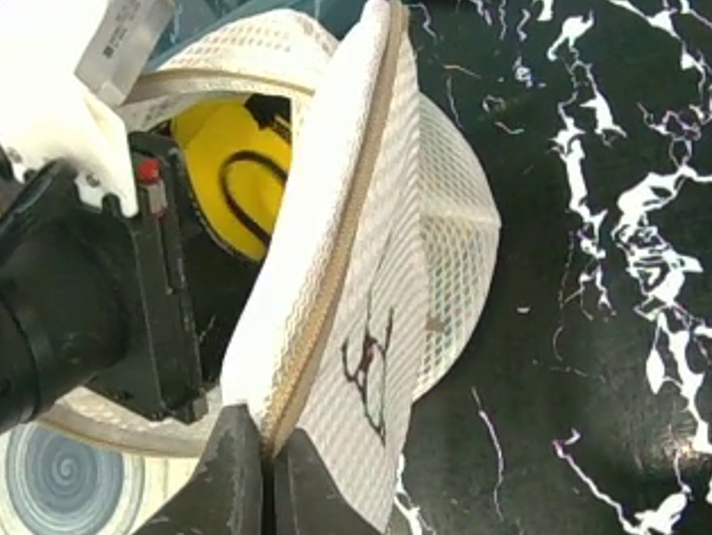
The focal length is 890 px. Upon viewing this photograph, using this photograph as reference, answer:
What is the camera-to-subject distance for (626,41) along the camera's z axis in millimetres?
373

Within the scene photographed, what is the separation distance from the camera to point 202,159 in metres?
0.328

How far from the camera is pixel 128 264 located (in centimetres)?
27.6

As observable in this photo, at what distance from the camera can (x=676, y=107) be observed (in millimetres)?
361

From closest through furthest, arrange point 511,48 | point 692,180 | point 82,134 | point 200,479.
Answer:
point 200,479, point 82,134, point 692,180, point 511,48

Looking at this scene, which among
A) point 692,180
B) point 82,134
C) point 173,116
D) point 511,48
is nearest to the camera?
point 82,134

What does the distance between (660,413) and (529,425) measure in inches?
1.94

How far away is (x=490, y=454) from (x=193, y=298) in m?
0.136

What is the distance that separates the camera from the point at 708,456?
332mm

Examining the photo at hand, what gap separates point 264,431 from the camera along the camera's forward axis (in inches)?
4.98

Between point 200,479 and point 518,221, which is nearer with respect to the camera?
point 200,479

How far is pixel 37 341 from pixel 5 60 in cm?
8.2

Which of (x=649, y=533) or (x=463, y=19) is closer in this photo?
(x=649, y=533)

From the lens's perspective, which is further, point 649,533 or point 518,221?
point 518,221

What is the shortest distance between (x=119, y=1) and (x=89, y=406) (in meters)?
0.145

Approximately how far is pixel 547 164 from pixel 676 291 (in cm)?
7.3

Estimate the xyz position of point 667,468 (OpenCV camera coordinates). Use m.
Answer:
(0.116, 0.075, 0.336)

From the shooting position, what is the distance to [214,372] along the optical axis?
0.338 metres

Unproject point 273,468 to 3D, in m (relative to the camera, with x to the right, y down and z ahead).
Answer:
(-0.012, 0.028, 0.121)

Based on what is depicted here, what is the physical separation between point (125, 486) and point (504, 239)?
0.209 m

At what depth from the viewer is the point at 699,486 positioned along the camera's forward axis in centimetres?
33.1

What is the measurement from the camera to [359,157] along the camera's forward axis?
0.482ft

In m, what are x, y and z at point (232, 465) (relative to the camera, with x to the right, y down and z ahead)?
(-0.016, 0.025, 0.111)
